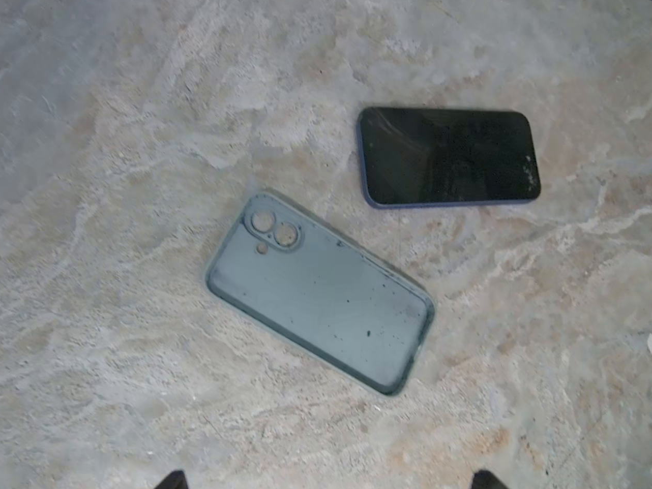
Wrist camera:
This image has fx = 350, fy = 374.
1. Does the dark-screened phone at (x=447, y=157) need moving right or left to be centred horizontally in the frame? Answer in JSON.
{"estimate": "left"}
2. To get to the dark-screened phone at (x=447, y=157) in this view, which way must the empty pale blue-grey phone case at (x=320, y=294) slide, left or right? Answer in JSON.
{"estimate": "right"}
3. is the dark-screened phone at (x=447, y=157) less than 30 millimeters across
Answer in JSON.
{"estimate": false}
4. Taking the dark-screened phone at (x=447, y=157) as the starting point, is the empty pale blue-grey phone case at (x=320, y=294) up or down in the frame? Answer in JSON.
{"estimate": "down"}
